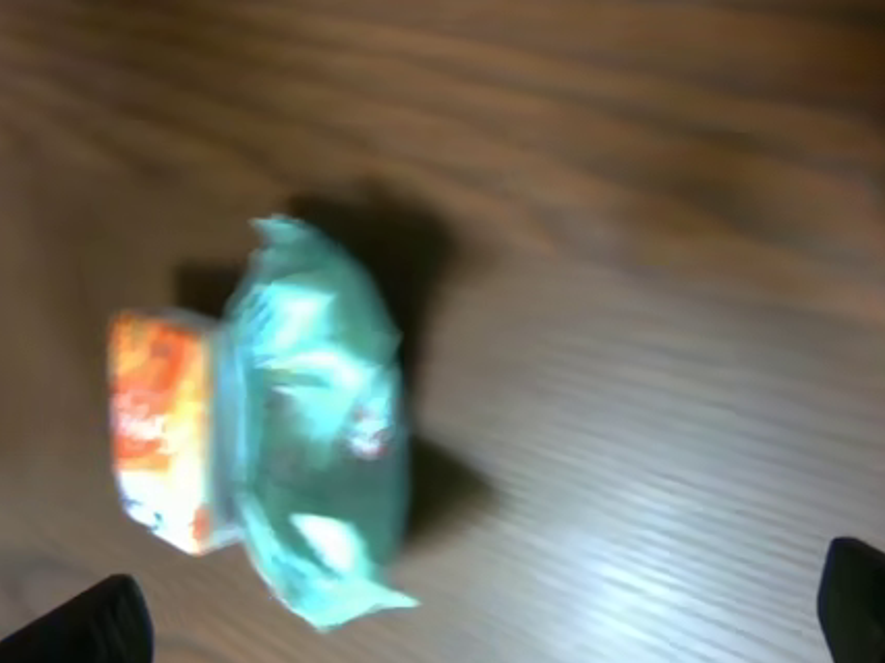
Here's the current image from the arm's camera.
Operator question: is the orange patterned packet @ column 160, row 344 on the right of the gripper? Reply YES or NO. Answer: NO
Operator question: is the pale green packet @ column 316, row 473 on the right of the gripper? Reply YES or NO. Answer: NO
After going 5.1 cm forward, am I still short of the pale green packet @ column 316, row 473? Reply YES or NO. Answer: YES
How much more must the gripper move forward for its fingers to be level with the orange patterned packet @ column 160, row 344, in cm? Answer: 12.4
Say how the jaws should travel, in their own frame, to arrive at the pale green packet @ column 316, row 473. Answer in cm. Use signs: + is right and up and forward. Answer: (-4.1, -3.1, 8.4)
